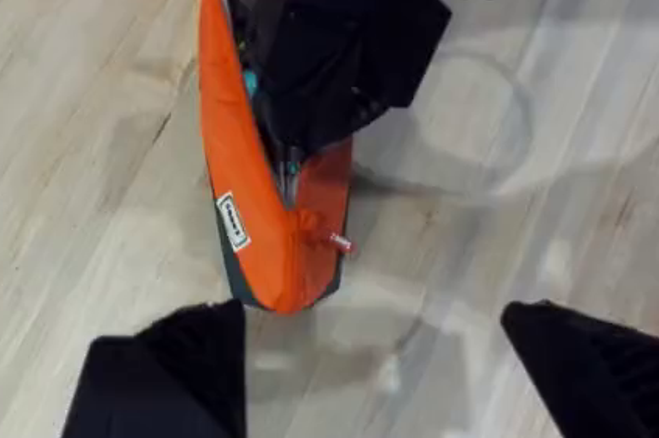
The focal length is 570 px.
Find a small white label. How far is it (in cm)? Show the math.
Location: (240, 238)
Endpoints: (222, 196), (242, 248)
Size in pixels = √((242 − 222)² + (248 − 196)²) = 56 px
Real size ≈ 3.7 cm
Distance from the camera = focal length × real size / size in pixels = 570 × 3.7 / 56 = 37.7 cm
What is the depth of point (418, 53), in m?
0.280
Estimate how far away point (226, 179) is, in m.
0.358
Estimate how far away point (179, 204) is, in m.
0.423
